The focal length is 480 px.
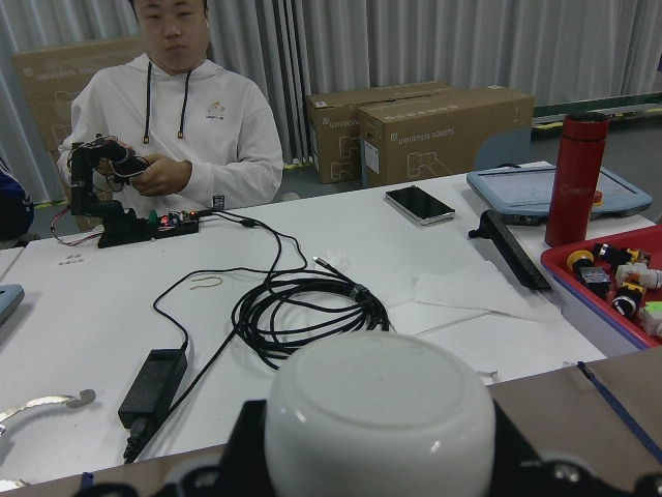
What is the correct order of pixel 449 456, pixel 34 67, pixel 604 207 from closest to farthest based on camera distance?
pixel 449 456 < pixel 604 207 < pixel 34 67

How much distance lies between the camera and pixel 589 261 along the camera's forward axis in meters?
0.722

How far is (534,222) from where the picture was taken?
0.876 metres

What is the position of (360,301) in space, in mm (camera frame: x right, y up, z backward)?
(41, -80, -722)

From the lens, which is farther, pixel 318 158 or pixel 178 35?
pixel 318 158

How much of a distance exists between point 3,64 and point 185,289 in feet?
9.002

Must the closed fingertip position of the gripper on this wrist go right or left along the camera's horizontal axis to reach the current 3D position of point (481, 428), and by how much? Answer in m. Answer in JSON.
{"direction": "right", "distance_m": 0.023}

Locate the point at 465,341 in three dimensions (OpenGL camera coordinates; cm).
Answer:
(17.8, -12.4, -64.4)

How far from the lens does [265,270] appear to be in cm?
83.9

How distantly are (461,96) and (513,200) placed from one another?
6.901 ft

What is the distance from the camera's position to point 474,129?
2.655 meters

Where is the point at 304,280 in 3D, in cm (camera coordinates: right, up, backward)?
(-4.6, -5.1, -77.5)

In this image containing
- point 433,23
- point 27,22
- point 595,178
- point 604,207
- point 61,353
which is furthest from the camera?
point 433,23

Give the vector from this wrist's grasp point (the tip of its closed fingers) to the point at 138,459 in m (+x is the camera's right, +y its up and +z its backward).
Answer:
(-0.223, -0.171, -0.360)

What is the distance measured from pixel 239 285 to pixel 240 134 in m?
0.654

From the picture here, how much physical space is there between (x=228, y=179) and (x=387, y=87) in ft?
7.310

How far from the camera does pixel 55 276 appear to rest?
2.885ft

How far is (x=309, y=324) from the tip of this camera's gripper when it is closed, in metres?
0.539

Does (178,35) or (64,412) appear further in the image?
(178,35)

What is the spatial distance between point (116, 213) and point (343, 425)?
0.972m

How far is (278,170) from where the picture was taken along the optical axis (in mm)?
1395

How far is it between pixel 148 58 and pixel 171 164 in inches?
13.82

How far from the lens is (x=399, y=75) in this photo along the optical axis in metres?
3.269

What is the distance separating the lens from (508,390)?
469 millimetres

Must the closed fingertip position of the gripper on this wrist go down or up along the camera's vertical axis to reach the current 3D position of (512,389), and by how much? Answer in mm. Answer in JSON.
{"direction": "down", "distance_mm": 80}

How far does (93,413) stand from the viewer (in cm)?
58.5

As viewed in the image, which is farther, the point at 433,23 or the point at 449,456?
the point at 433,23
